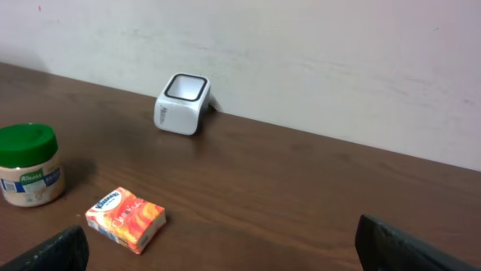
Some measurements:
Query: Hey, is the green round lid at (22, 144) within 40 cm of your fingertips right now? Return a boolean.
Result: true
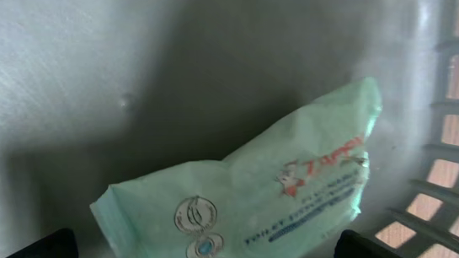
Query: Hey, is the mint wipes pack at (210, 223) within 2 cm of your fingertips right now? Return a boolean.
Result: true
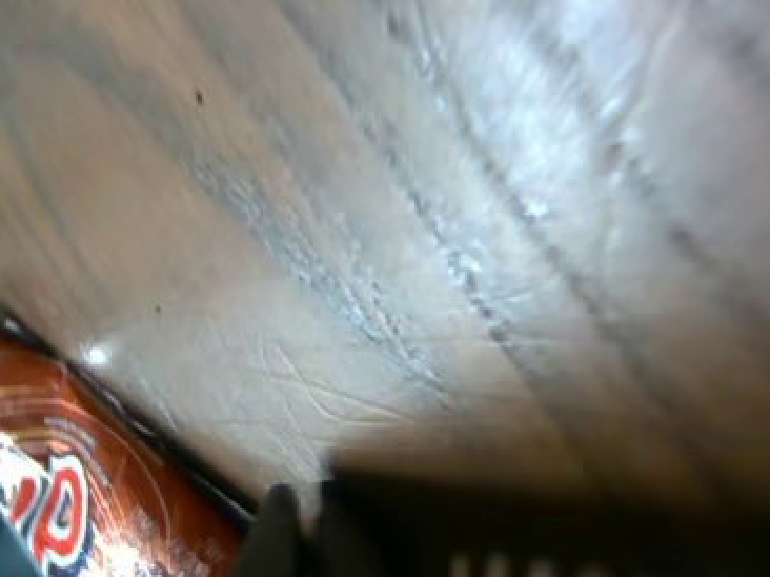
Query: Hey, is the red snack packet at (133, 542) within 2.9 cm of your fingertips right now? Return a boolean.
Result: false
